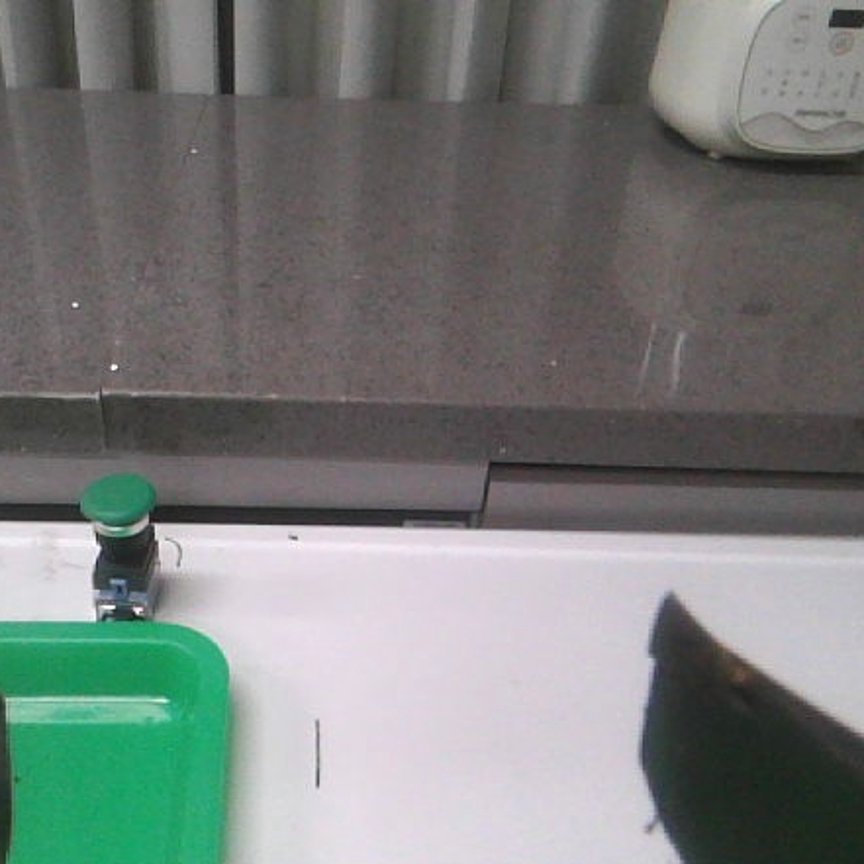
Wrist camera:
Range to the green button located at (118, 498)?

0.490m

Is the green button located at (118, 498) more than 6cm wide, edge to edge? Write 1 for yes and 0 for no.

0

